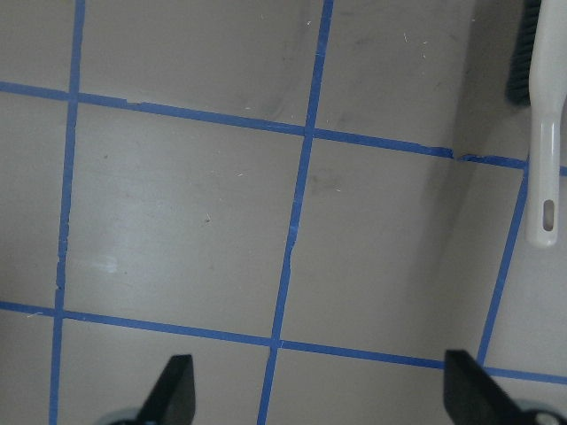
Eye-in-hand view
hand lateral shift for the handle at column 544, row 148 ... 0.215m right.
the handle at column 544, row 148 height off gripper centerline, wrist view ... 0.094m up.
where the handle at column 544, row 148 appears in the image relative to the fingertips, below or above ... Above.
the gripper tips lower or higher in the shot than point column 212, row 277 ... Lower.
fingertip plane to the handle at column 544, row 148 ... 0.216m.
